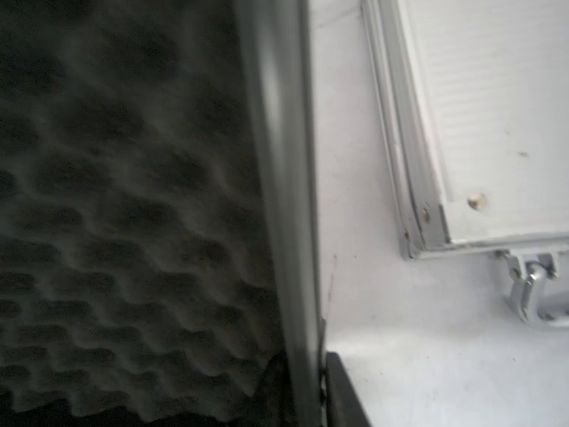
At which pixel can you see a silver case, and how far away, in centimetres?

(x=555, y=117), 10.8 centimetres

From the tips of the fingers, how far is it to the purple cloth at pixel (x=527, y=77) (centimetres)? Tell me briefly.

I can't answer that: there isn't a purple cloth in the photo.

